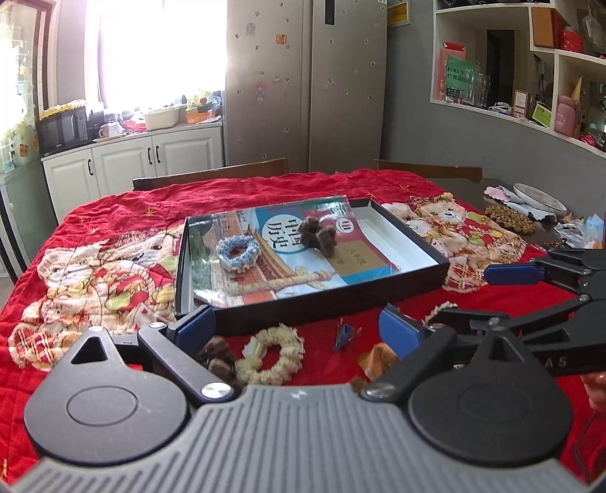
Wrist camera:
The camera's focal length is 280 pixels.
which one closer to camera, the spot at pixel (118, 112) or the spot at pixel (312, 71)?
Answer: The spot at pixel (312, 71)
Of the two, the spot at pixel (217, 73) and the spot at pixel (268, 123), which is closest to the camera?
Answer: The spot at pixel (268, 123)
Of the two, the spot at pixel (298, 96) and the spot at pixel (483, 288), which one is farther back?
Answer: The spot at pixel (298, 96)
Need depth of the spot at pixel (280, 140) from the camera.
Answer: 1.42 m
Calculate the distance from the spot at pixel (268, 123) to the spot at pixel (483, 288).
Answer: 1.30 m
Estimate the real-world distance between the spot at pixel (118, 112) and the spot at pixel (312, 71).
Answer: 1.40 m
